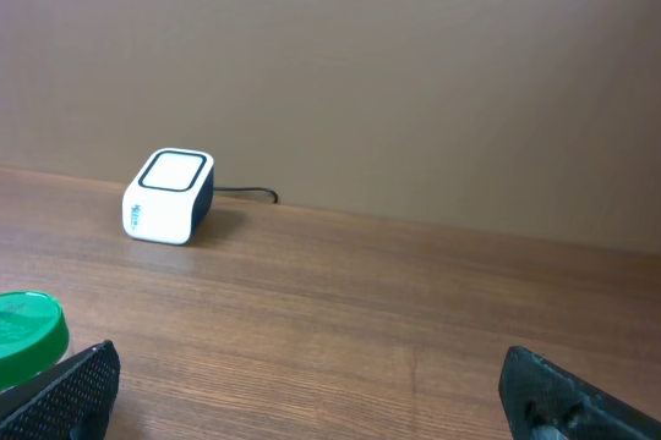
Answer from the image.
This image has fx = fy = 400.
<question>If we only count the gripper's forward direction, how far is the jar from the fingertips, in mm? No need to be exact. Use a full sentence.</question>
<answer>The fingertips would come level with the jar after a forward move of 101 millimetres.</answer>
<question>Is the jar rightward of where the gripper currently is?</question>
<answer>No</answer>
